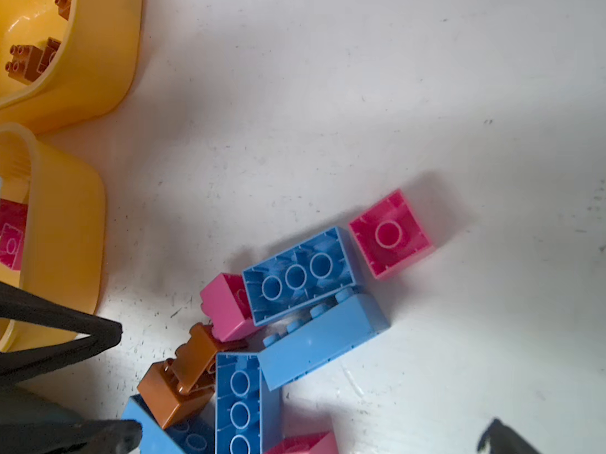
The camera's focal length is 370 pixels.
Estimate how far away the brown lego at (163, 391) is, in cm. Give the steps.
Real size ≈ 3.9 cm
Edges: (143, 378), (197, 413)
Size in the image = √((197 − 143)² + (413 − 378)²) = 64 px
Depth = focal length × real size ÷ size in the image = 370 × 3.9 ÷ 64 = 22.5 cm
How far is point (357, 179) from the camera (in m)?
0.22
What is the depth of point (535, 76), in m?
0.19
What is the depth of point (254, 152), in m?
0.26
